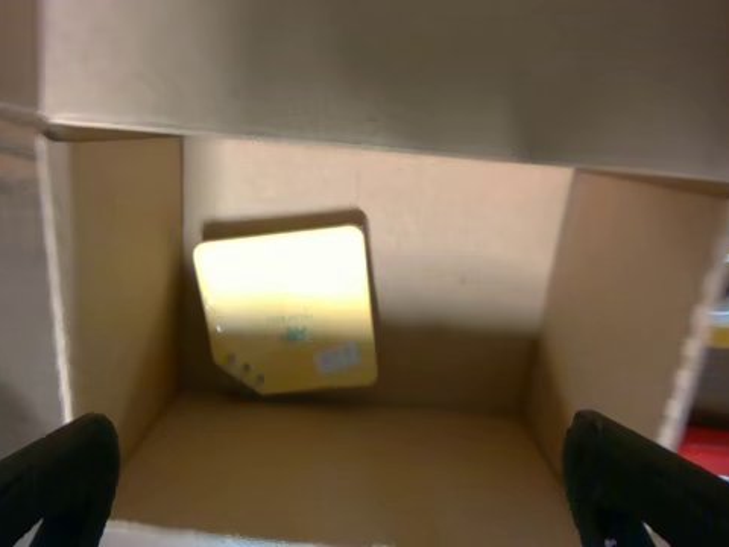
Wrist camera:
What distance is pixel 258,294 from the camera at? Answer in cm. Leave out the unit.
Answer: 23.0
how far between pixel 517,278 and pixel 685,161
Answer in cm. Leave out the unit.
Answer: 11.4
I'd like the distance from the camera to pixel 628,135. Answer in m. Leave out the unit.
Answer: 0.132
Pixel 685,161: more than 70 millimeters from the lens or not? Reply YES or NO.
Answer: YES
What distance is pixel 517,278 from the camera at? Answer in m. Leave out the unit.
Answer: 0.243
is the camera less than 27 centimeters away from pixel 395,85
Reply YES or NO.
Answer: YES
